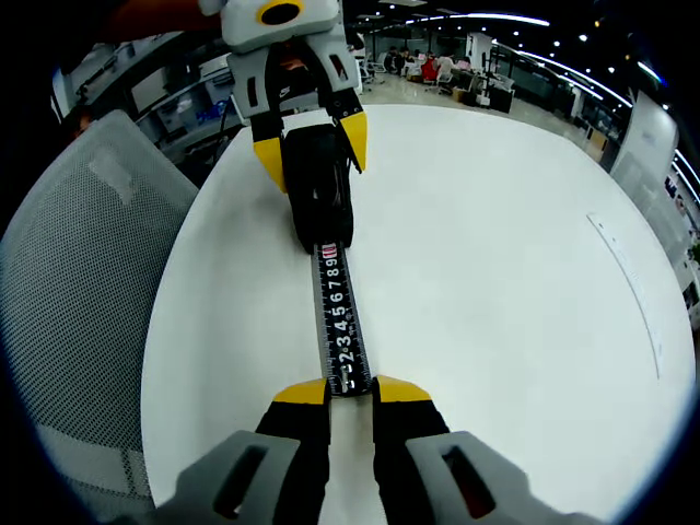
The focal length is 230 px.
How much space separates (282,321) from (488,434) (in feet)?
0.520

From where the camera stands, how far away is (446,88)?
10.680ft

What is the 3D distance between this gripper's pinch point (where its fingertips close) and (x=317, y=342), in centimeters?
3.6

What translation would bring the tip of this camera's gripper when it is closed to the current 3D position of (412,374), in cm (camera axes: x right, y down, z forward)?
(3.1, 0.2, 0.2)

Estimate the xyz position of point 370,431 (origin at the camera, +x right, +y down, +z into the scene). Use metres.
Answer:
(0.009, 0.092, 0.108)

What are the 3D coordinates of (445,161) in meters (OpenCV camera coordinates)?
(0.125, -0.149, 0.276)

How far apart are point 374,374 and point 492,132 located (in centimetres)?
52.6

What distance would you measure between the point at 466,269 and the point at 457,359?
74mm

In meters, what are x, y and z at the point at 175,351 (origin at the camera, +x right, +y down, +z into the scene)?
(-0.144, 0.066, 0.135)

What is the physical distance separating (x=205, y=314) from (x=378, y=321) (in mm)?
136

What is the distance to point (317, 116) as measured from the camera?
0.418 m

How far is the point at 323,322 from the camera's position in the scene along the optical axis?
0.446 feet

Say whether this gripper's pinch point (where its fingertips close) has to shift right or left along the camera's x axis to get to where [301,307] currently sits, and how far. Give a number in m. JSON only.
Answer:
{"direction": "left", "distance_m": 0.041}

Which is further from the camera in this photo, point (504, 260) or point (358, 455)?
point (504, 260)

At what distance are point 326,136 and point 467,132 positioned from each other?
14.38 inches

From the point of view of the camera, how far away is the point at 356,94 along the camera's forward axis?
0.140m

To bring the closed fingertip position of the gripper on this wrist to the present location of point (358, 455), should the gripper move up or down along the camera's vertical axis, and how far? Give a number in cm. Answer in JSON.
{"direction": "down", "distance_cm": 4.3}

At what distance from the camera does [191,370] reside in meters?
0.128

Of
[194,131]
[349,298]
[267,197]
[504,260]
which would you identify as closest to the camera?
[349,298]

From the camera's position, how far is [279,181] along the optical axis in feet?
0.541

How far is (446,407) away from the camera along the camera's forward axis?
11.3cm

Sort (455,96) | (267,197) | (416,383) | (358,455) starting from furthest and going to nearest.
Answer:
1. (455,96)
2. (267,197)
3. (416,383)
4. (358,455)

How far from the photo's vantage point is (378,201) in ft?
0.727

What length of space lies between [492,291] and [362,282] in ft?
0.338

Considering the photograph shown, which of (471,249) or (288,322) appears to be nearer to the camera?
(288,322)

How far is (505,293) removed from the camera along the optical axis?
15.6 cm

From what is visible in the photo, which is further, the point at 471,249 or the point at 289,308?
the point at 471,249
